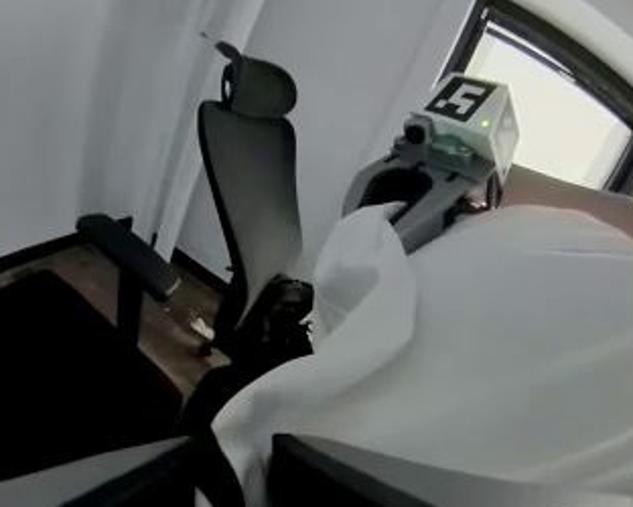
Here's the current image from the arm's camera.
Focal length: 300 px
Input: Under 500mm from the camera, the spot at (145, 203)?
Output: no
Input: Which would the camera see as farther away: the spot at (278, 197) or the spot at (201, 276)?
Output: The spot at (201, 276) is the farther one.
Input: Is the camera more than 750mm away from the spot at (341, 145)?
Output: yes
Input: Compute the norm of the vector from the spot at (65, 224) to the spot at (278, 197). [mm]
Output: 1120mm
